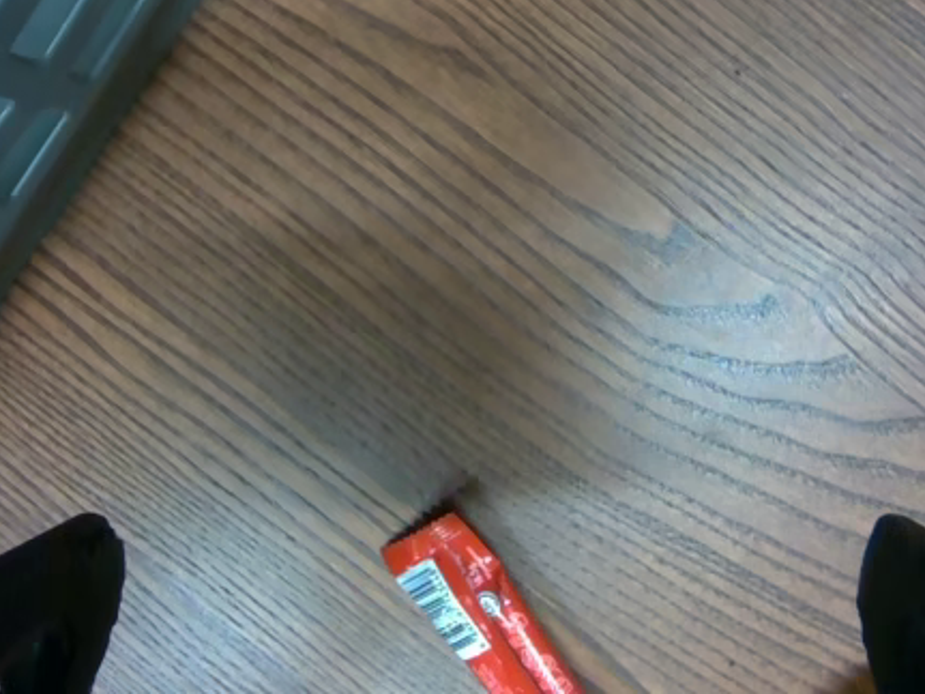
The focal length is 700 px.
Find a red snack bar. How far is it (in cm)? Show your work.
Position in the image: (443, 564)
Opposite edges: (451, 645), (516, 592)
Apparent size = sqrt((516 - 451)**2 + (645 - 592)**2) = 84 px
Real size ~ 2.7 cm
Depth = focal length * real size / apparent size = 700 * 2.7 / 84 = 22.5 cm
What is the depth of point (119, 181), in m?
0.219
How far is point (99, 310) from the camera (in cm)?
22.3
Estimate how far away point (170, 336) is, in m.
0.223
